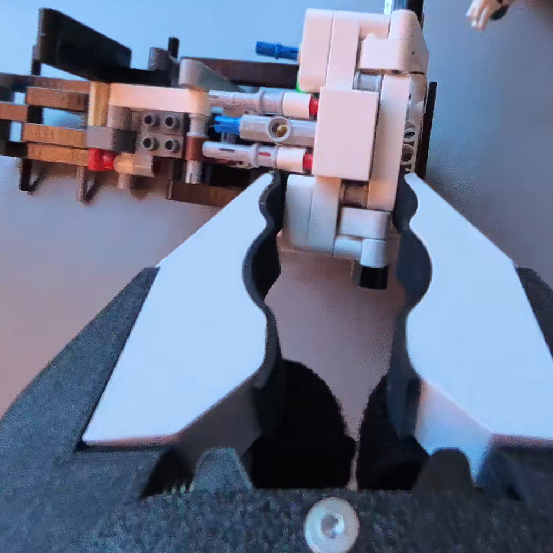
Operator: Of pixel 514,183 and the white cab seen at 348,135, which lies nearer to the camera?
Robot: The white cab seen at 348,135
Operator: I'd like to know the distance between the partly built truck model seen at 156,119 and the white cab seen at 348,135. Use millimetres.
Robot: 78 millimetres
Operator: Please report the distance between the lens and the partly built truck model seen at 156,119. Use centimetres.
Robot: 15.9 centimetres
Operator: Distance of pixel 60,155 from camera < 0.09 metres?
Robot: No
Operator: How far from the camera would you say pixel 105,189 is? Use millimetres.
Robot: 224 millimetres
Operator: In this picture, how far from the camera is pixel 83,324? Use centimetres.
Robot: 21.2 centimetres
